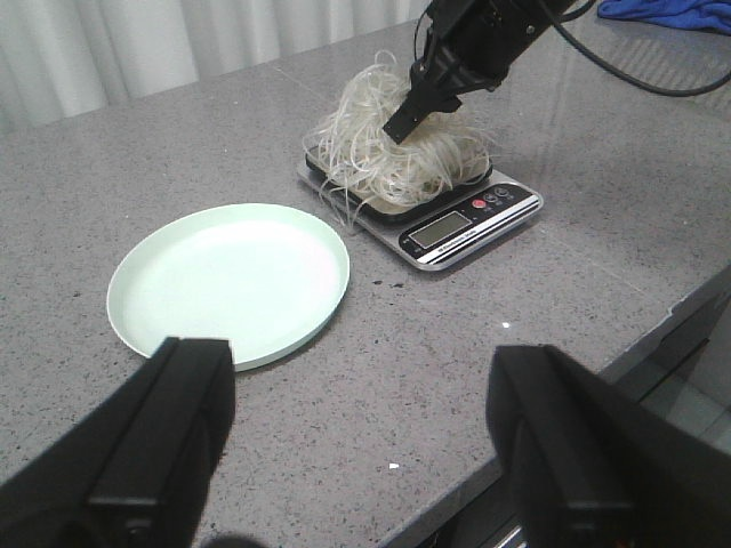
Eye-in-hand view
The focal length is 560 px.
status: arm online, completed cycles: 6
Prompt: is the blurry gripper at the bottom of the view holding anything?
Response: no, nothing

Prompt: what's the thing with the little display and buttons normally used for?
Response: it's used for weighing things.

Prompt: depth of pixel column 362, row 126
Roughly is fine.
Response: Roughly 479mm.

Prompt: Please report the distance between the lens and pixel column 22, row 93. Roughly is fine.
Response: Roughly 691mm.

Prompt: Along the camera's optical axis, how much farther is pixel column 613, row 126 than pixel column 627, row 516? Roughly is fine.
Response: Roughly 562mm.

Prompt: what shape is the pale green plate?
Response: round

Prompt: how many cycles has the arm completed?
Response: the arm has completed 6 cycles.

